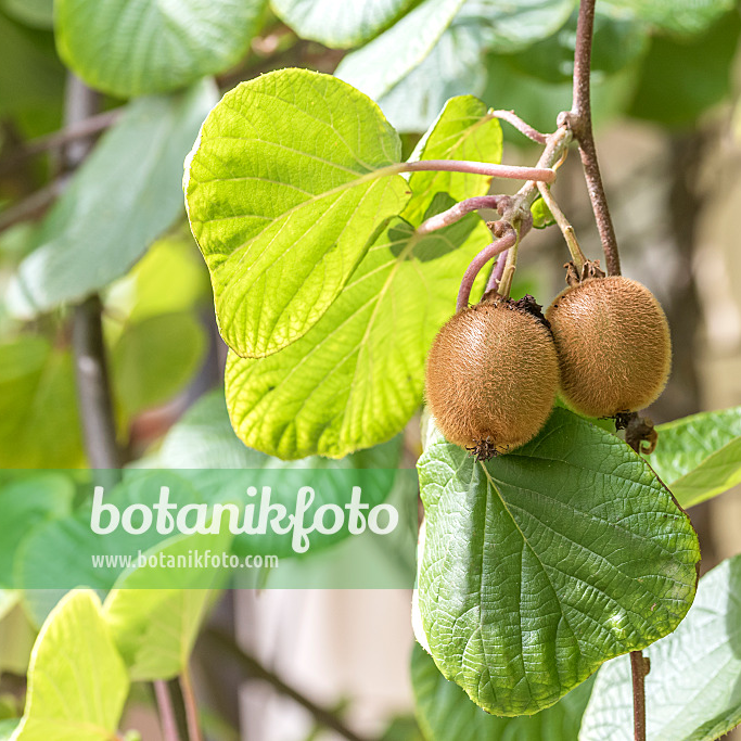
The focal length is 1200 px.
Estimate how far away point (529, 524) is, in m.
0.383
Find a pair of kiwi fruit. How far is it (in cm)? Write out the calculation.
Pixel: (546, 362)
Edges: (429, 398), (666, 324)
Size in pixels = √((666 − 429)² + (398 − 324)²) = 248 px
Physical size ≈ 7.8 cm
Distance = focal length × physical size ÷ size in pixels = 1200 × 7.8 ÷ 248 = 37.7 cm
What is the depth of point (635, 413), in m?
0.397
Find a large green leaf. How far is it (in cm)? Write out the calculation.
Pixel: (372, 318)
Edges: (282, 455), (499, 128)
Size in pixels = √((499 − 282)² + (455 − 128)²) = 392 px
Physical size ≈ 14.7 cm
Distance = focal length × physical size ÷ size in pixels = 1200 × 14.7 ÷ 392 = 45.0 cm
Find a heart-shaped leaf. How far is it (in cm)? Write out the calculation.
Pixel: (546, 562)
Edges: (435, 660), (650, 471)
Size in pixels = √((650 − 435)² + (660 − 471)²) = 286 px
Physical size ≈ 9.0 cm
Distance = focal length × physical size ÷ size in pixels = 1200 × 9.0 ÷ 286 = 37.8 cm
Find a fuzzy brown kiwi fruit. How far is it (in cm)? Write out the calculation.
Pixel: (493, 375)
Edges: (474, 454), (511, 299)
Size in pixels = √((511 − 474)² + (454 − 299)²) = 159 px
Physical size ≈ 4.9 cm
Distance = focal length × physical size ÷ size in pixels = 1200 × 4.9 ÷ 159 = 37.0 cm
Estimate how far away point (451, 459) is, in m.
0.399
